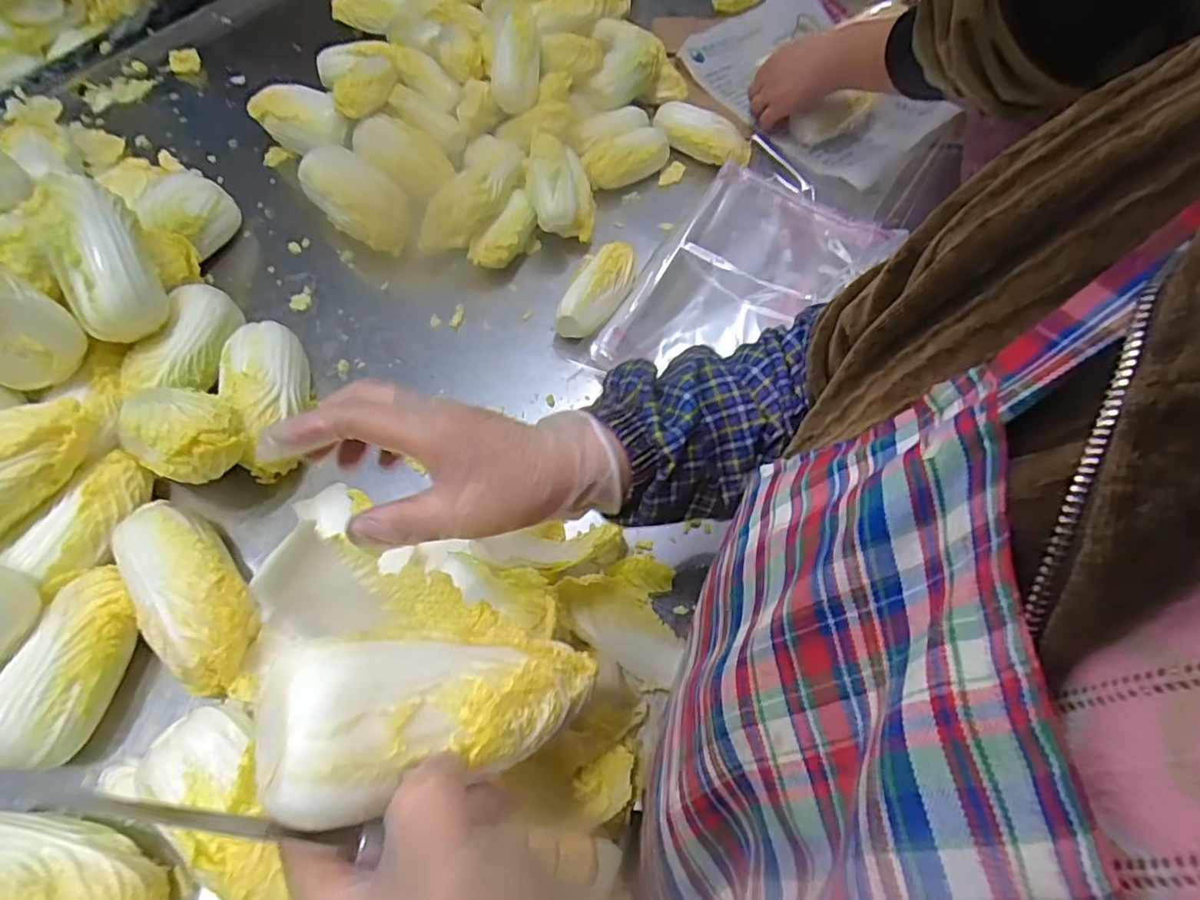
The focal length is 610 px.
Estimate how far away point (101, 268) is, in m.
0.492
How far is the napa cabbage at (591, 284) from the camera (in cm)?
62.7
